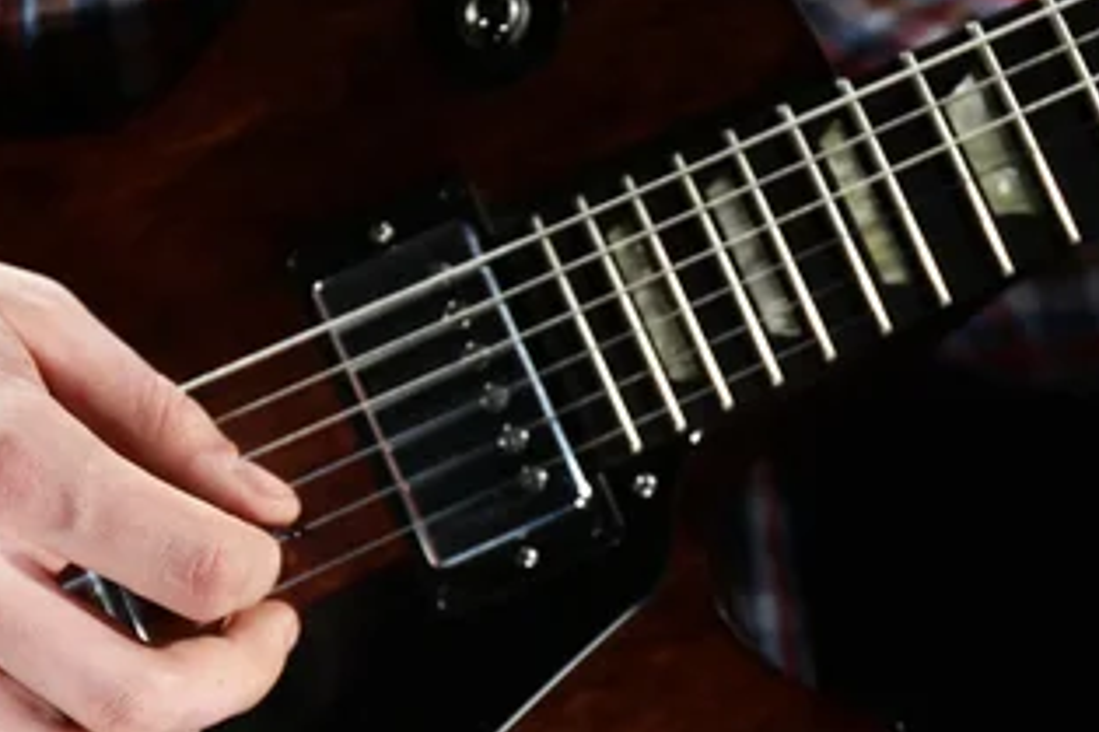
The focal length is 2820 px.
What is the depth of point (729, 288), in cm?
62.9
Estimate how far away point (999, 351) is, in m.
0.773
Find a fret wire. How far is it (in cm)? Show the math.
Location: (631, 316)
Edge pixels: (579, 197), (684, 429)
Size in the image = sqrt((684 - 579)**2 + (429 - 197)**2) = 255 px
True size ~ 5.7 cm
Depth = focal length * true size / size in the image = 2820 * 5.7 / 255 = 63.0 cm
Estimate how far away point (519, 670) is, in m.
0.638
